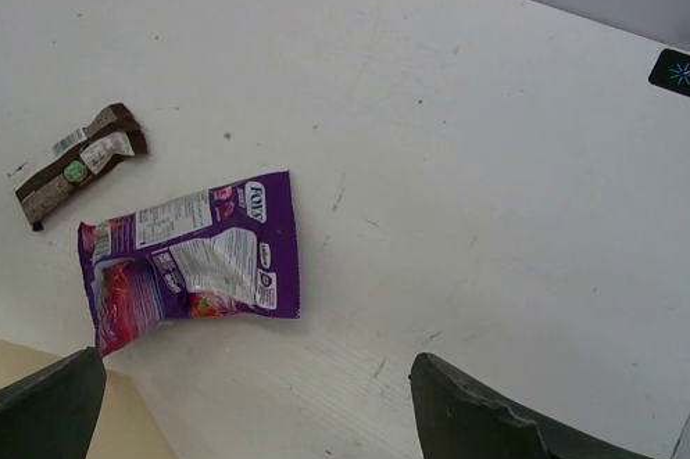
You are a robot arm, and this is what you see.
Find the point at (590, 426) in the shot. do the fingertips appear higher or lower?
Higher.

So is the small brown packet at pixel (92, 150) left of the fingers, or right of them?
Left.

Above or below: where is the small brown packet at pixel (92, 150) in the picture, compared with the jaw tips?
Above.

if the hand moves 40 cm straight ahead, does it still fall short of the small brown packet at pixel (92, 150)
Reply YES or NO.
NO.

